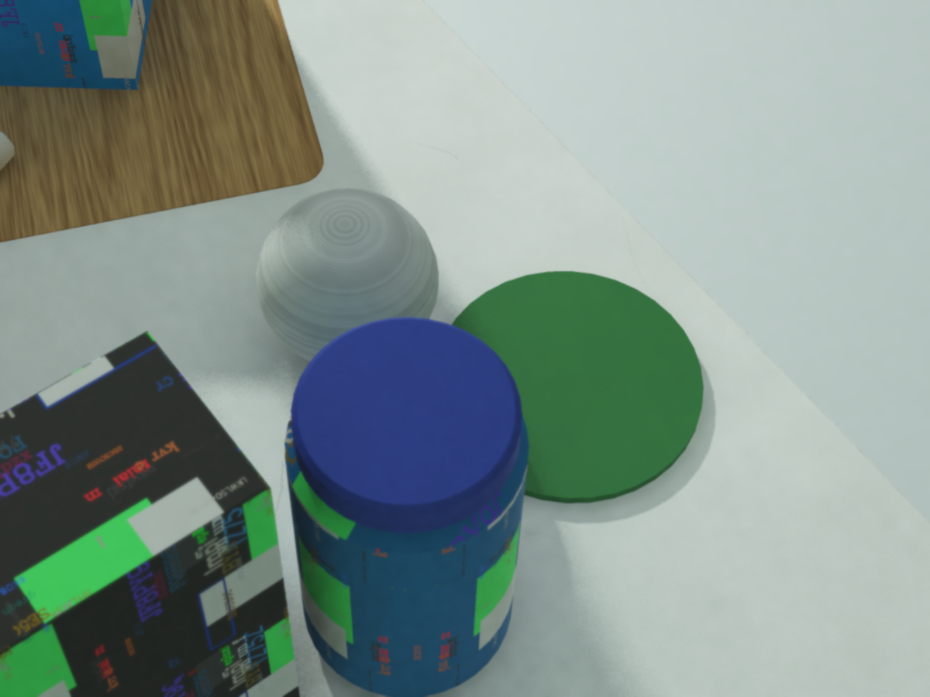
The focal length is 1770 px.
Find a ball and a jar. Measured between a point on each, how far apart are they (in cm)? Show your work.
Ball: pixel (343, 268), depth ≈ 61.5 cm
Jar: pixel (407, 503), depth ≈ 48.7 cm
Difference across the image ≈ 7.5 cm
Depth difference = 61.5 - 48.7 = 12.8 cm
Total distance = √(difference across the image² + depth difference²) = √(7.5² + 12.8²) = 14.8 cm
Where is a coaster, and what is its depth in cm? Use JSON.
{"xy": [591, 381], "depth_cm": 66.1}
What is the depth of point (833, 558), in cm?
62.7
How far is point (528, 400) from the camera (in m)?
0.656
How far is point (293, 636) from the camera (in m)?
0.606
